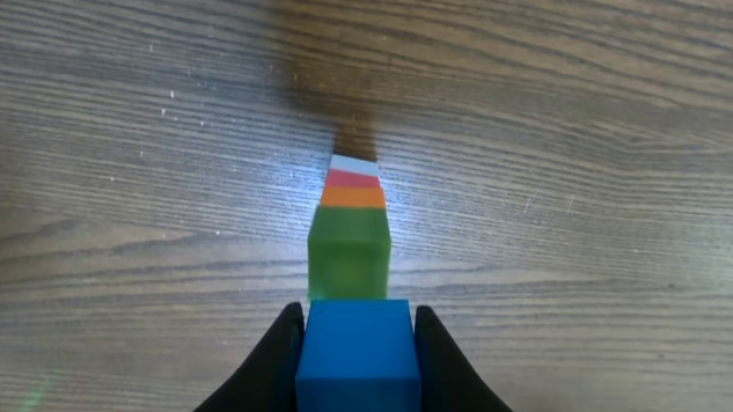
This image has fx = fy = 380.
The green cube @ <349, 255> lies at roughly 12.2 centimetres from the camera.
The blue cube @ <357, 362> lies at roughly 7.4 centimetres from the camera.
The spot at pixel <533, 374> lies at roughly 27.5 centimetres from the camera.
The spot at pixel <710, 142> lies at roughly 21.5 centimetres from the camera.
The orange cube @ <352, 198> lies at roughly 14.5 centimetres from the camera.
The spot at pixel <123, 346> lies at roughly 25.6 centimetres from the camera.
